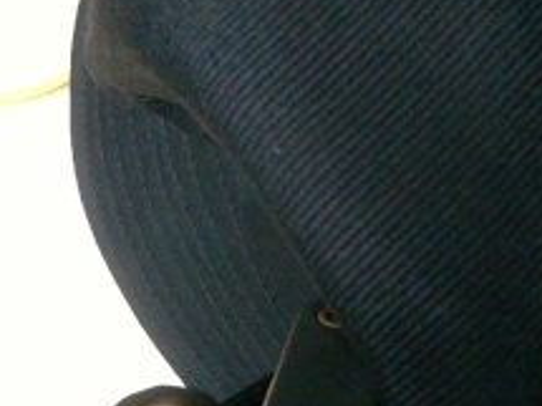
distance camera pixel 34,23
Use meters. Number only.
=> 0.277
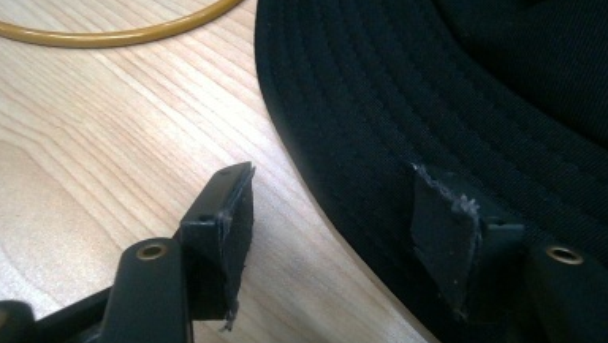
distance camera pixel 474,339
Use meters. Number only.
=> 0.082
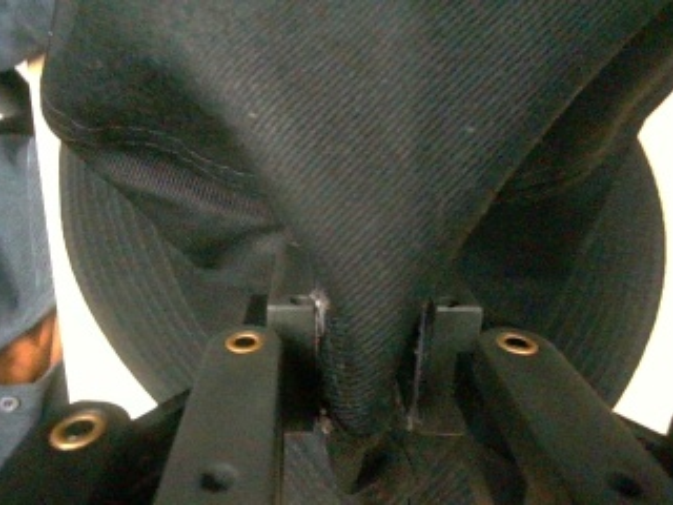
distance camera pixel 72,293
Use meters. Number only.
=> 0.352
